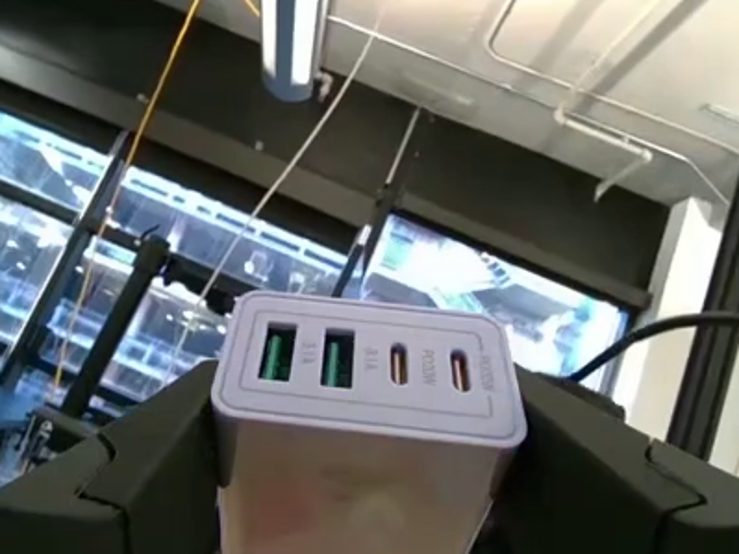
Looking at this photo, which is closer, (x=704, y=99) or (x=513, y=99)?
(x=704, y=99)

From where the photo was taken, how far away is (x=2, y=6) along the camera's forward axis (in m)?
3.446

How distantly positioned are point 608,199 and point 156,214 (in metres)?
2.717

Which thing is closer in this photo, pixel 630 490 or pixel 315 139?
pixel 630 490

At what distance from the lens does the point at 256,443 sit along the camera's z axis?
0.084 meters

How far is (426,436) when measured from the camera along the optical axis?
8.3 centimetres

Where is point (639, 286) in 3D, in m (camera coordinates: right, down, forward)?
(1.560, 0.055, 3.714)

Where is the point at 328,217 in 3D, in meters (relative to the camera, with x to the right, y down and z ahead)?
(-0.258, -0.357, 3.626)

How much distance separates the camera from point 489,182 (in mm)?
3726

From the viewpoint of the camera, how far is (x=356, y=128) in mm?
3682

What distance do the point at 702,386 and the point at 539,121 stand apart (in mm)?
3008

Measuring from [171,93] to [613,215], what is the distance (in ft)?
9.074

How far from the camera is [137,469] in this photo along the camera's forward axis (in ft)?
0.210

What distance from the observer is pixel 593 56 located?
3022 millimetres

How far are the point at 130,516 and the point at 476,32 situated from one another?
3304 millimetres

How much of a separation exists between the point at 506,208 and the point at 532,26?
108.0cm

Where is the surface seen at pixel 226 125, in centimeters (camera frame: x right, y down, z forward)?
(-86.7, -91.7, 354.6)

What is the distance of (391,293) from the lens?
3.627 meters

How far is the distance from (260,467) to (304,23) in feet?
8.619

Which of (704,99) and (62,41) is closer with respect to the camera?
(704,99)

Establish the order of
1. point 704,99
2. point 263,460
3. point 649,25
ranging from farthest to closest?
point 704,99, point 649,25, point 263,460

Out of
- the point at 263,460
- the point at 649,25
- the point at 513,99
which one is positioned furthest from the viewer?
the point at 513,99

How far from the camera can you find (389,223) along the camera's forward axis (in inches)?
145.60
